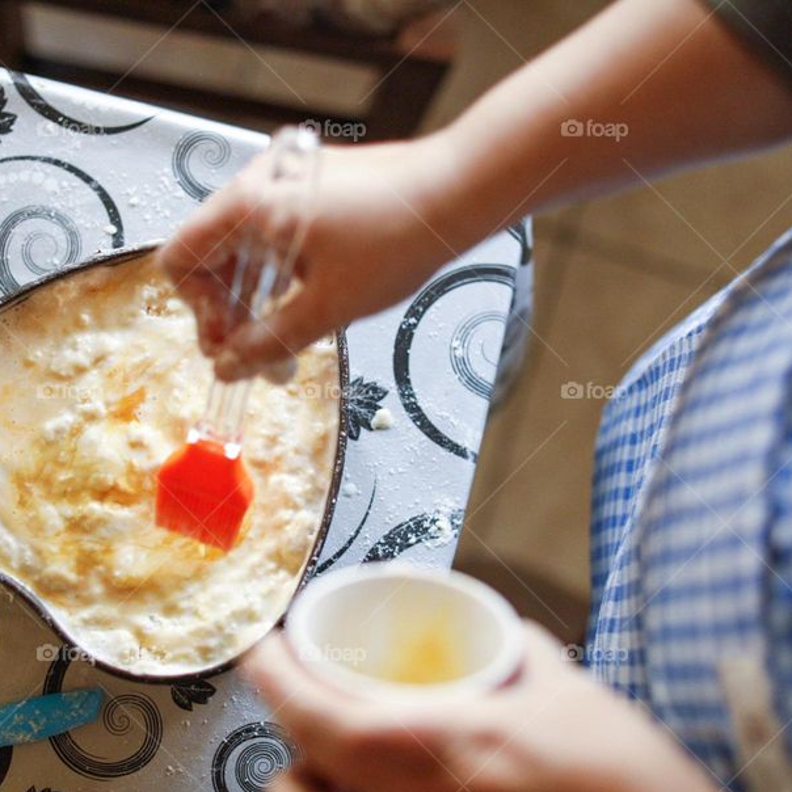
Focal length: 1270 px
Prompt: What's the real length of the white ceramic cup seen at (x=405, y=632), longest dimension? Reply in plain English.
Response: I'd say 93 mm.

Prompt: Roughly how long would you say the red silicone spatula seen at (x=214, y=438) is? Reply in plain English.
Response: I'd say 203 mm.

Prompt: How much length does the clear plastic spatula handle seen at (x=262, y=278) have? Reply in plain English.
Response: Probably 142 mm.

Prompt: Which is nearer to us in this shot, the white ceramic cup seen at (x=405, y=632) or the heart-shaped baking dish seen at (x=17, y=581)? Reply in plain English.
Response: The white ceramic cup.

